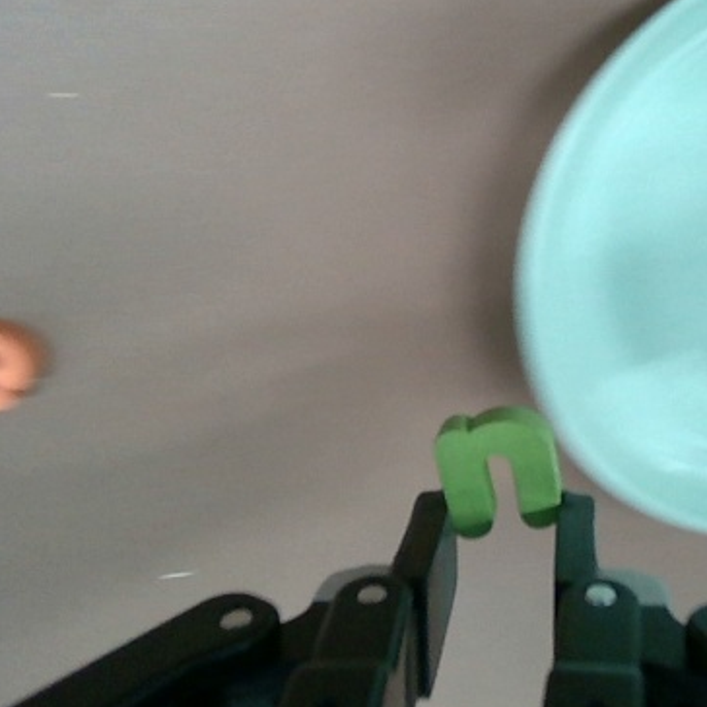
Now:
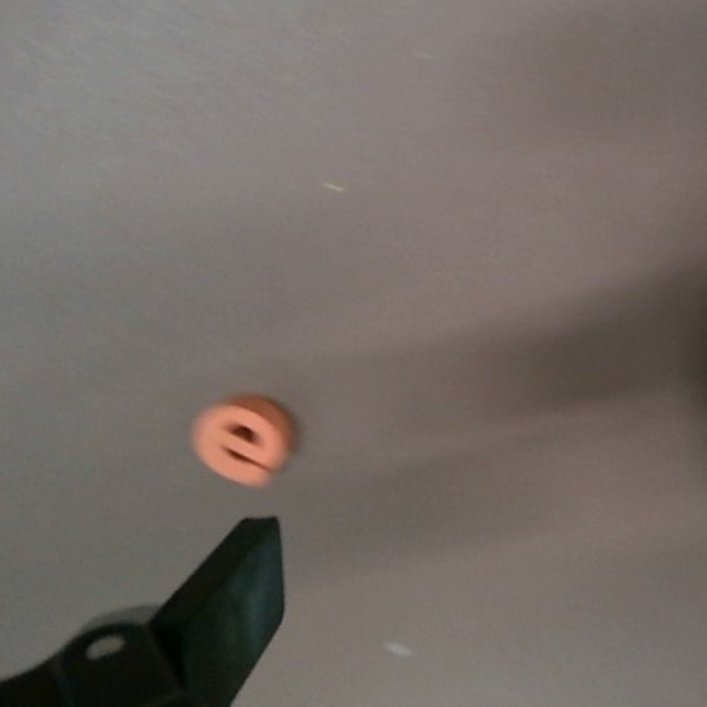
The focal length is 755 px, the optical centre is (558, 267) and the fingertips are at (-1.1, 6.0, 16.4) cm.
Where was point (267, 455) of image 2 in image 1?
[10, 379]
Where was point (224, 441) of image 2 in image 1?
out of view
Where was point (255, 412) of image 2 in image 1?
out of view
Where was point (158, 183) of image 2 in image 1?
out of view
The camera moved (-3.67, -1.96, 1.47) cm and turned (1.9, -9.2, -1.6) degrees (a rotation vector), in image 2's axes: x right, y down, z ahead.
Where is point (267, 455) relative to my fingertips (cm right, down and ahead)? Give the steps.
Same point in image 1: (10, 379)
Lens distortion: small
Without the rotation = (10, 379) rotated by (-1.9, 9.2, 1.6) degrees = (172, 381)
Shift in x = 172 - 267 = -95 px
Pixels from centre = 172 - 558 = -386 px
Depth = (focal length × move right - pixels from centre × move ahead) / shift = (755 × (-3.67) - (-386) × 1.47) / (-95) = (-2770.85 - (-567.42)) / (-95) = -2203.43 / (-95) = 23.2 cm
Right of the camera = (x - centre x) × depth / focal length = (267 - 558) × 23.2 / 755 = -8.9 cm
Down from the camera = (y - centre y) × depth / focal length = (455 - 267) × 23.2 / 755 = 5.8 cm
Offset = (right, down, depth) - fingertips = (-8.9, 5.8, 23.2) - (-1.1, 6.0, 16.4) = (-7.8, -0.2, 6.8) cm
Between the fingers? no
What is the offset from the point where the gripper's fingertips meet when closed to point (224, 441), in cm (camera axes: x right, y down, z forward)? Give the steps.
Same point in image 1: out of view, so can't triangulate
Estimated depth ≈ 22.4 cm
Right of the camera = (x - centre x) × depth / focal length = (224 - 558) × 22.4 / 755 = -9.9 cm
Down from the camera = (y - centre y) × depth / focal length = (441 - 267) × 22.4 / 755 = 5.2 cm
Offset = (right, down, depth) - fingertips = (-9.9, 5.2, 22.4) - (-1.1, 6.0, 16.4) = (-8.8, -0.8, 6.0) cm
Between the fingers? no
